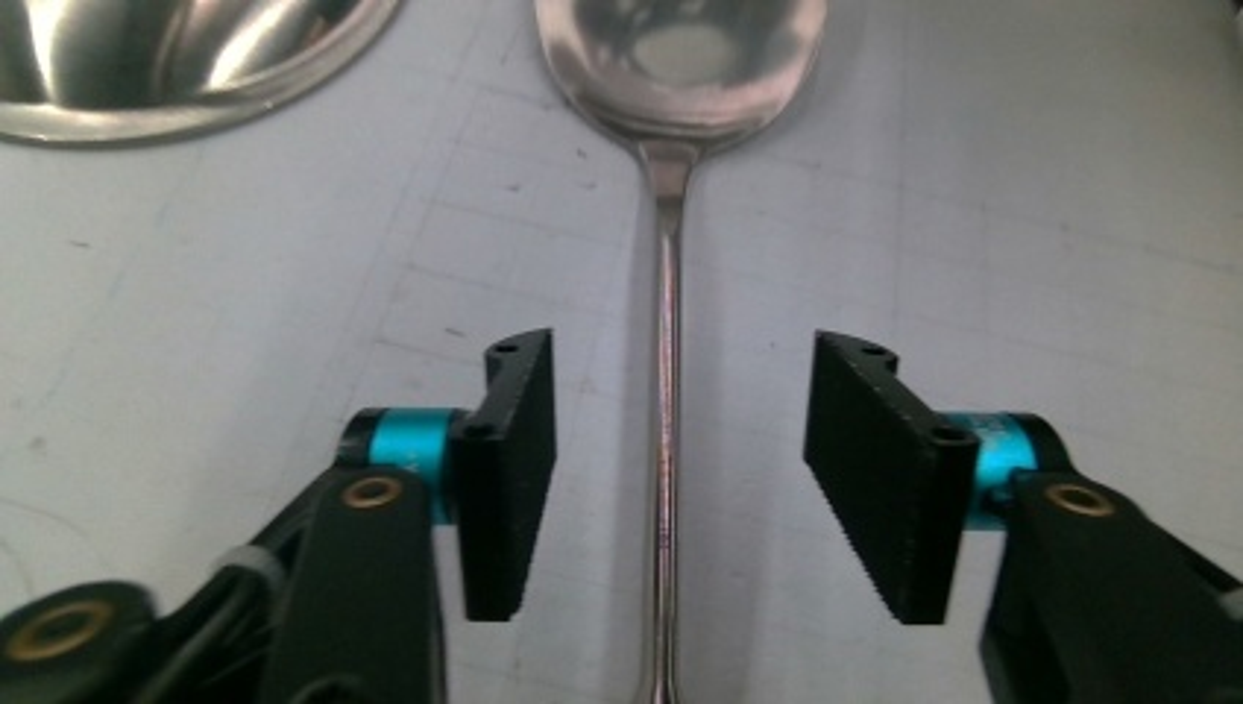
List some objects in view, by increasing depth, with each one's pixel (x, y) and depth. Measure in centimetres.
- metal bowl: [71, 71], 16.0 cm
- metal spoon: [678, 83], 18.4 cm

